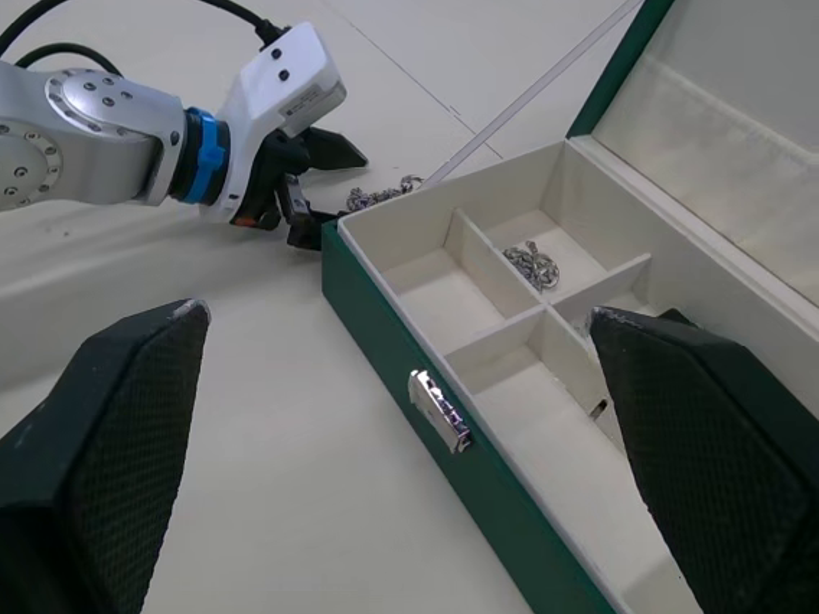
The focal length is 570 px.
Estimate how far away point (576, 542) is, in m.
0.193
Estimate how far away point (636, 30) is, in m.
0.302
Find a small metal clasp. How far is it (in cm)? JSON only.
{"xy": [434, 401], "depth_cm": 22.9}
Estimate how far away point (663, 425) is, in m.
0.080
